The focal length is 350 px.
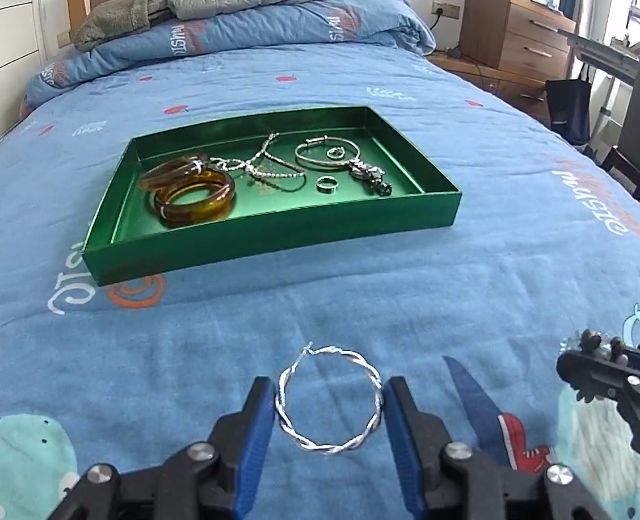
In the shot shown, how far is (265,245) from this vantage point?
0.820 ft

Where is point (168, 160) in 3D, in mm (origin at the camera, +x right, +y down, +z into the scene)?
(-179, -121, 374)

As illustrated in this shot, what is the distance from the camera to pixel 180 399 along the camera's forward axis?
0.17m

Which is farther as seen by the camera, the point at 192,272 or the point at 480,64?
the point at 480,64

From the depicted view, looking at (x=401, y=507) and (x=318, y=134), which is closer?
(x=401, y=507)

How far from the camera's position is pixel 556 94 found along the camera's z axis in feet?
4.24

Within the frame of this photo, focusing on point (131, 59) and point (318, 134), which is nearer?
point (318, 134)

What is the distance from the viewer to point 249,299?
0.22 meters

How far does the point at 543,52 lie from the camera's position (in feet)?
4.21

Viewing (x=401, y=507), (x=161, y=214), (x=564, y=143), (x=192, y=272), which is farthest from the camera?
(x=564, y=143)

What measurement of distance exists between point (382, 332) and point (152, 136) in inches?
13.67

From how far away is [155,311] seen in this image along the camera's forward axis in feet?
0.70

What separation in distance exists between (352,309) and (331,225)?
2.71 inches

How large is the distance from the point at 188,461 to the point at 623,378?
0.18 metres

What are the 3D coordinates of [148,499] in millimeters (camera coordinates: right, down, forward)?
(-41, 54, 60)

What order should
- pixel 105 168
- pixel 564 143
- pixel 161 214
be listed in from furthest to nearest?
1. pixel 564 143
2. pixel 105 168
3. pixel 161 214

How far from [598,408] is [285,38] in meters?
1.26

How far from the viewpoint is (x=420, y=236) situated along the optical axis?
273 millimetres

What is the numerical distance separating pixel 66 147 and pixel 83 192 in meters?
0.24

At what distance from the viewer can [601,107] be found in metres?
1.28

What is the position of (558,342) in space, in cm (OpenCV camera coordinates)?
(16.9, 5.4, 20.0)

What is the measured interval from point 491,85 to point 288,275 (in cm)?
168.0

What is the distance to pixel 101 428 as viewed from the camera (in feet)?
0.52
